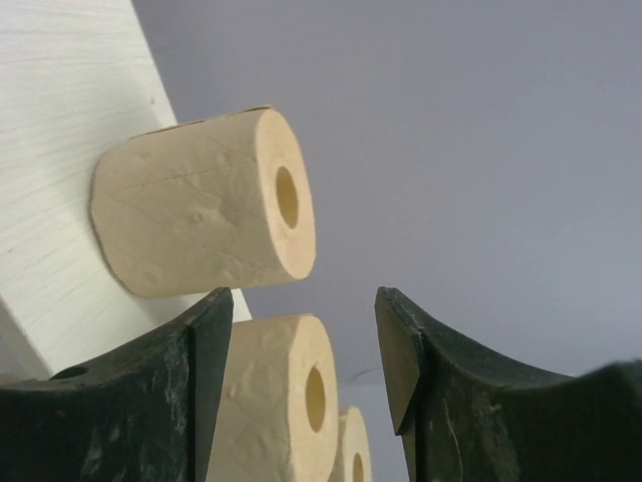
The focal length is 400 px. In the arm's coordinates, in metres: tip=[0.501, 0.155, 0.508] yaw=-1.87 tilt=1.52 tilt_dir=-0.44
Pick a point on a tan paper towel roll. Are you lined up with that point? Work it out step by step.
Tan paper towel roll: at (202, 205)
Going straight down, the gripper lands at: (15, 330)
Offset right in the image ~ 0.014 m
Offset up in the image ~ 0.064 m
Image right, in the arm's axes = (cos(yaw), sin(yaw)) = (cos(-1.87), sin(-1.87)) = (-0.295, -0.956)
Image up, in the arm's axes = (-sin(yaw), cos(yaw)) = (0.956, -0.295)
Move = offset right * image right + offset up * image up = 0.014 * (-0.295, -0.956) + 0.064 * (0.956, -0.295) = (0.057, -0.032) m
Target = tip + move = (0.501, 0.155) + (0.057, -0.032) = (0.558, 0.123) m
Length of the move = sqrt(0.057**2 + (-0.032)**2) = 0.065 m
Lined up (within 0.02 m)? 0.065 >= 0.02, so no
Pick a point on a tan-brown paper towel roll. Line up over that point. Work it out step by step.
Tan-brown paper towel roll: at (353, 467)
Going straight down, the gripper lands at: (15, 330)
Offset right in the image ~ 0.227 m
Offset up in the image ~ -0.054 m
Image right, in the arm's axes = (cos(yaw), sin(yaw)) = (cos(-1.87), sin(-1.87)) = (-0.295, -0.956)
Image up, in the arm's axes = (-sin(yaw), cos(yaw)) = (0.956, -0.295)
Move = offset right * image right + offset up * image up = 0.227 * (-0.295, -0.956) + (-0.054) * (0.956, -0.295) = (-0.119, -0.201) m
Target = tip + move = (0.501, 0.155) + (-0.119, -0.201) = (0.382, -0.046) m
Length of the move = sqrt((-0.119)**2 + (-0.201)**2) = 0.234 m
Lined up before moving (within 0.02 m)? 0.234 >= 0.02, so no
